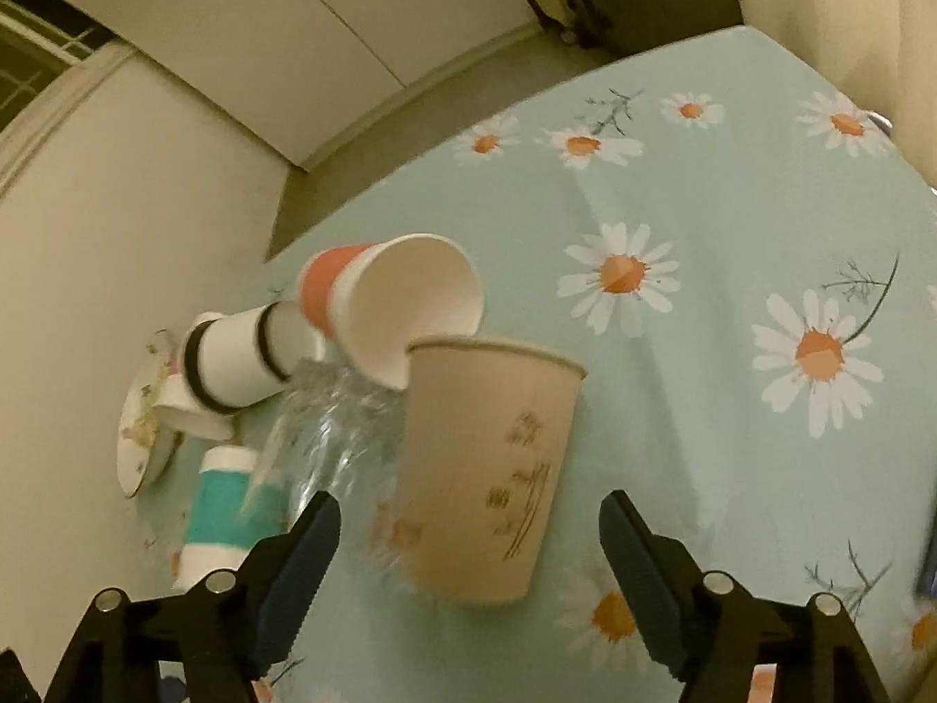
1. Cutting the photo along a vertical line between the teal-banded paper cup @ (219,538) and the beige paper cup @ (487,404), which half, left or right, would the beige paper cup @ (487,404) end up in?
Right
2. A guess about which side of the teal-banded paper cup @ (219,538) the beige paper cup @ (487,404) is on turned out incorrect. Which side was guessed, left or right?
Left
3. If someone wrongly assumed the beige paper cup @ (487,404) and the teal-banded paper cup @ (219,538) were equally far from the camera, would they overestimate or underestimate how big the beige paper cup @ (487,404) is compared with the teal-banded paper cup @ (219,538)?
Overestimate
